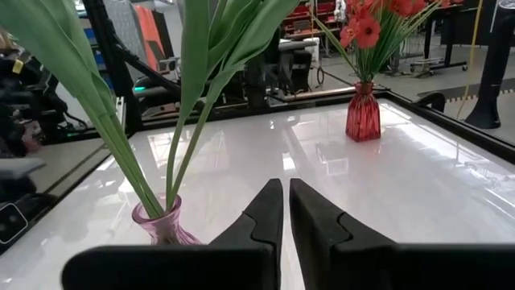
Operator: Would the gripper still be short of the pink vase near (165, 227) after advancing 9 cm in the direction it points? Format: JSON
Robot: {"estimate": false}
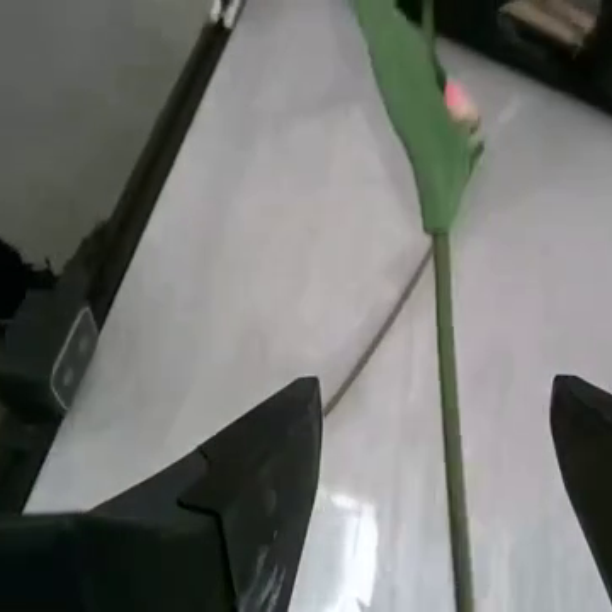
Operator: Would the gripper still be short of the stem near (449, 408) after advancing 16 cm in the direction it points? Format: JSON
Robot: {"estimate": true}
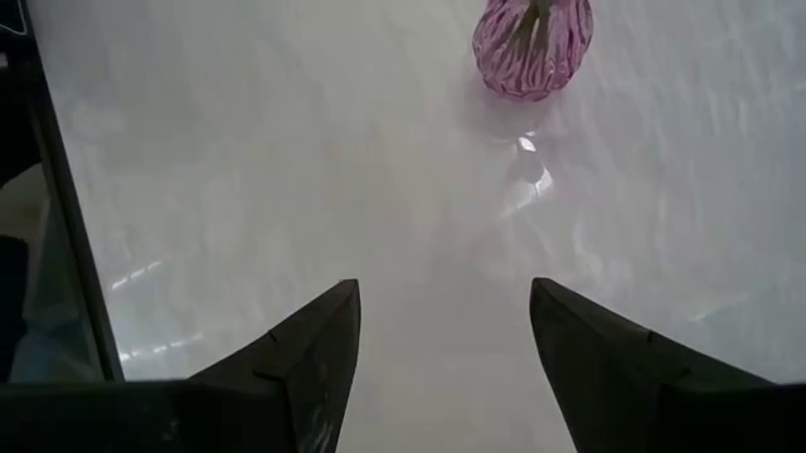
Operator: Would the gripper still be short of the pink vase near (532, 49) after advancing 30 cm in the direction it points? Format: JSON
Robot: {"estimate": false}
